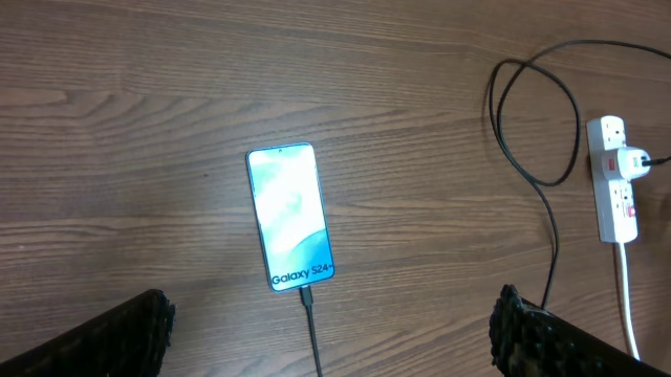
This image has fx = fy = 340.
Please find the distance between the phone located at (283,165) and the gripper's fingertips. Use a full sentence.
The gap between the jaw tips and the phone located at (283,165) is about 29.7 centimetres.
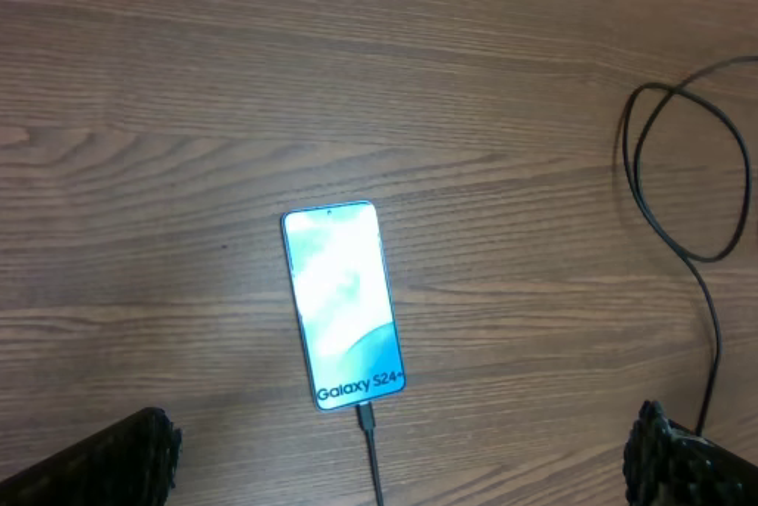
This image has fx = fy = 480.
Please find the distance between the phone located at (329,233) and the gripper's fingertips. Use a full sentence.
The gap between the jaw tips and the phone located at (329,233) is about 29.7 centimetres.
